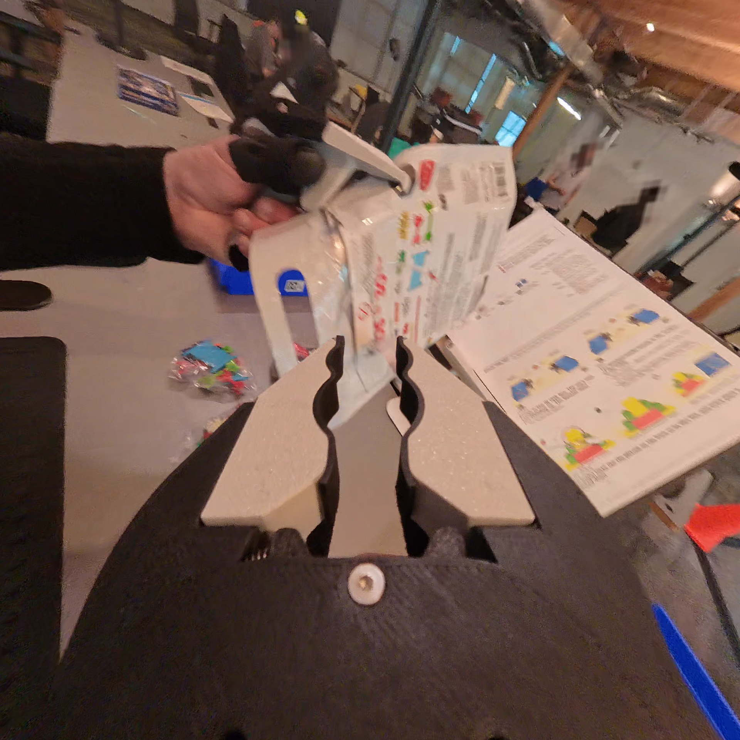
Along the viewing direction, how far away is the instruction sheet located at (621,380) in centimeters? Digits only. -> 42.8
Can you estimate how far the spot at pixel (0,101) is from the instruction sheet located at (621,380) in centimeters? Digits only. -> 273.4
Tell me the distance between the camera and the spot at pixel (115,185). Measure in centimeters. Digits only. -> 23.3
